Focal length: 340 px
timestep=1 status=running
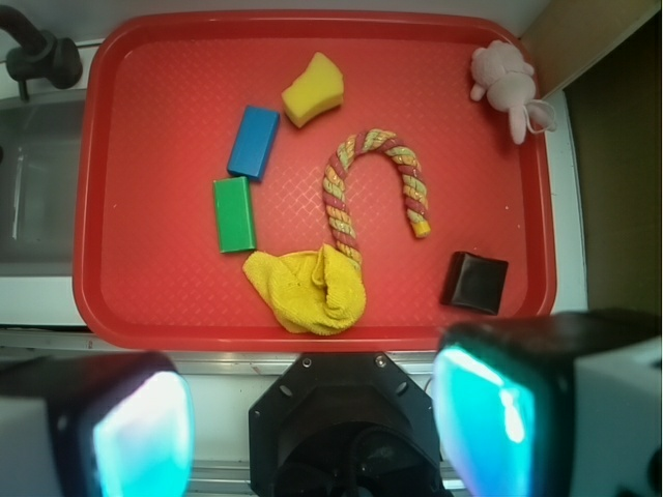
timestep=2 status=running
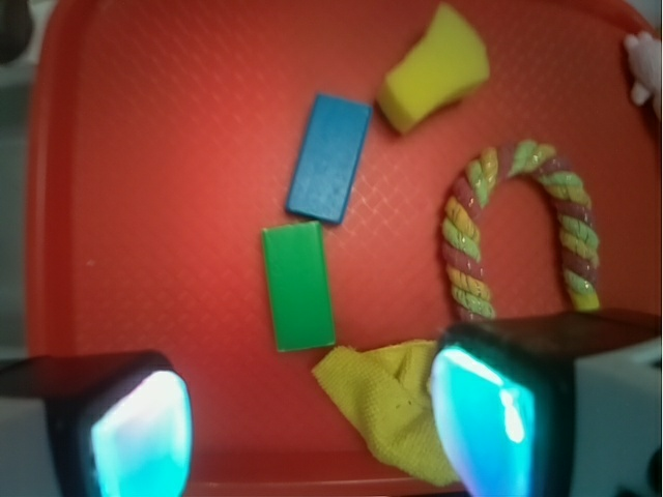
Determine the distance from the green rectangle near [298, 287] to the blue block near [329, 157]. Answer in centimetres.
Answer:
6.3
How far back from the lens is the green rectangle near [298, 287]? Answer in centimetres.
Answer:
16.0
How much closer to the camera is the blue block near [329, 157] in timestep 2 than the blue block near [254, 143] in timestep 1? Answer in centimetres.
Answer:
11.8
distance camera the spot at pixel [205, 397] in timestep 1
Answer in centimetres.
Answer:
27.2
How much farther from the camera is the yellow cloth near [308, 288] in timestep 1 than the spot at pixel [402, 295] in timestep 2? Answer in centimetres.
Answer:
9.1
